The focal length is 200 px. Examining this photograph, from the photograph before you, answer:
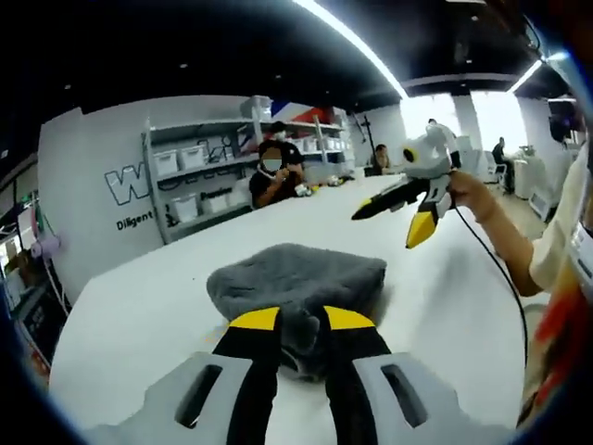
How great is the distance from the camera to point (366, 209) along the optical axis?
0.321 metres

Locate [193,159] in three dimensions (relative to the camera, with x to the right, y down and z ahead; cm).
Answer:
(-117.8, -68.2, 186.3)

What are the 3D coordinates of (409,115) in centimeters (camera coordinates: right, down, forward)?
(324.1, -316.5, 456.6)

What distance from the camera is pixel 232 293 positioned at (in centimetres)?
20.5

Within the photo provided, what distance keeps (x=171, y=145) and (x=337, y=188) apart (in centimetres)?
226.3

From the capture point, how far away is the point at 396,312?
0.664 ft

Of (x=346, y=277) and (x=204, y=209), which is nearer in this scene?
(x=346, y=277)

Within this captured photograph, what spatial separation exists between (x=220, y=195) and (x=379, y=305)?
2897mm

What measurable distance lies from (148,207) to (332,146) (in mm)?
3550

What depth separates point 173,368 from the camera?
0.154 m

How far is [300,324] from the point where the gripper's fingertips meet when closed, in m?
0.030

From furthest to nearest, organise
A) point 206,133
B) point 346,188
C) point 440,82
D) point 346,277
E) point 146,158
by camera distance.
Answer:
1. point 440,82
2. point 206,133
3. point 146,158
4. point 346,188
5. point 346,277

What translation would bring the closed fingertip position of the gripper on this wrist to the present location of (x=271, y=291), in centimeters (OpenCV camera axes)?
(-2.9, 2.8, 8.6)

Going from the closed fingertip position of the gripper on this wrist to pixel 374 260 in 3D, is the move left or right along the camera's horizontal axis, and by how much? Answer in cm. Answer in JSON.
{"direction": "right", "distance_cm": 10.2}

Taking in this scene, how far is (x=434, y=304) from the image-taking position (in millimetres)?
189

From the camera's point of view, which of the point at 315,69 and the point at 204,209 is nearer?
the point at 204,209

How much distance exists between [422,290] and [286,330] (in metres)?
0.198

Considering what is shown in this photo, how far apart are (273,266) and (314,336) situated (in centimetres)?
13.2

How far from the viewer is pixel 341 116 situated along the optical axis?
15.376 ft

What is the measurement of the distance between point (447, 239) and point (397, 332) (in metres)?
0.272

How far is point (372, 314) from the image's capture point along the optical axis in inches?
8.41

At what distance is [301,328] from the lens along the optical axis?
135 millimetres

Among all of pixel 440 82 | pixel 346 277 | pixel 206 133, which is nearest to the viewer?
pixel 346 277

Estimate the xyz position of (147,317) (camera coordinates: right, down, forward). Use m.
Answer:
(-0.293, 0.184, 0.259)

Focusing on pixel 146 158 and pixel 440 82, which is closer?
pixel 146 158

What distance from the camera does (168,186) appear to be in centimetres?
215.5

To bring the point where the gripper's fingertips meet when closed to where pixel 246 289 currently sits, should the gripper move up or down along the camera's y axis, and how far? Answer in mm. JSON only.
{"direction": "down", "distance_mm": 27}
